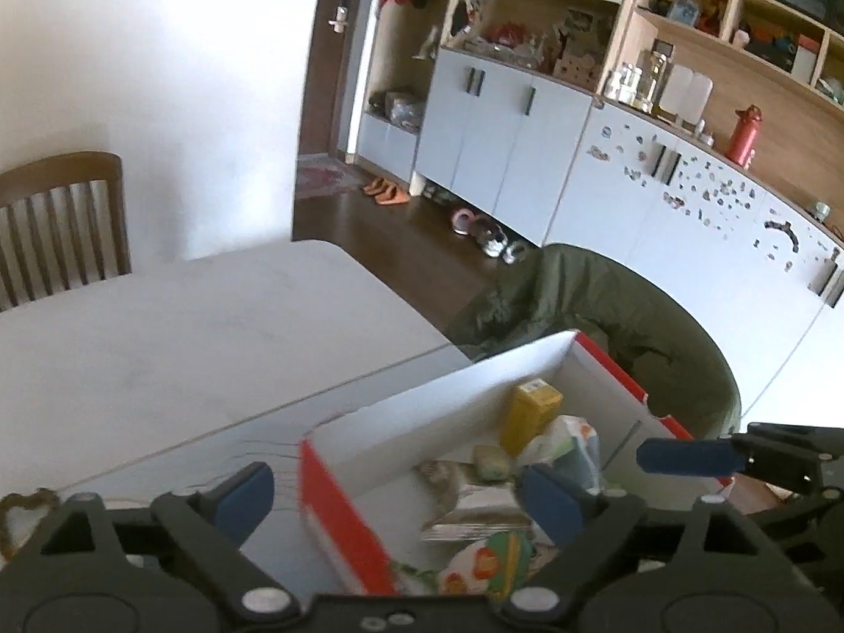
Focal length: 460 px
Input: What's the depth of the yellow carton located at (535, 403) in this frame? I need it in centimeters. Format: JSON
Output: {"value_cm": 37.6}
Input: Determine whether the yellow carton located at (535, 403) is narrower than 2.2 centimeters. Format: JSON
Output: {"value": false}
